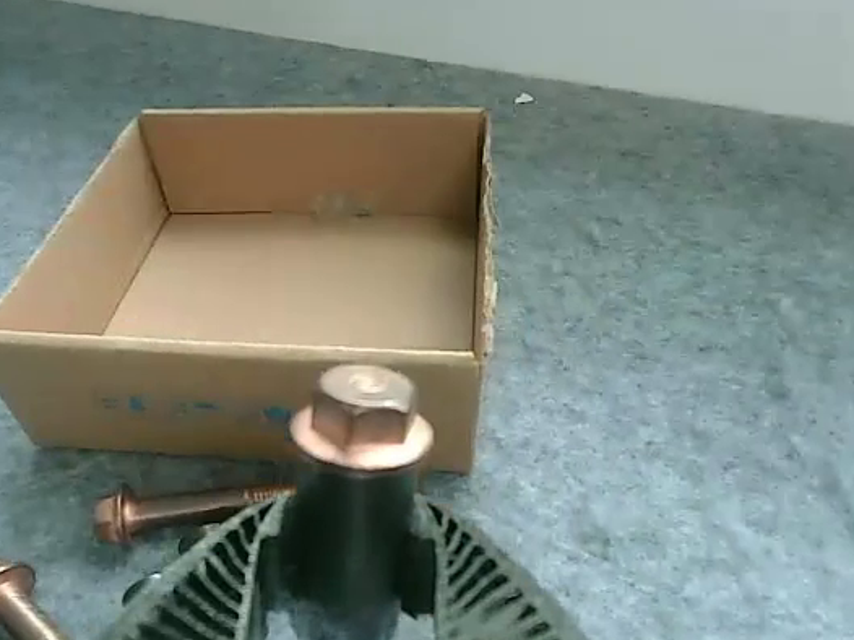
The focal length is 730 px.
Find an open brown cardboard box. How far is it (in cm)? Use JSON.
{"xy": [182, 398], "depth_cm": 23.1}
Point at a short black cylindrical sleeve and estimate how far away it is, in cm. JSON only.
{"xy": [345, 496], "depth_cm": 10.3}
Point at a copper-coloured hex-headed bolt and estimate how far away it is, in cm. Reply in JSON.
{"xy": [362, 419], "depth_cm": 10.0}
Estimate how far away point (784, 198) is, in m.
0.349
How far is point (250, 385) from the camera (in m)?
0.223
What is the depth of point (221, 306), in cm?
31.3
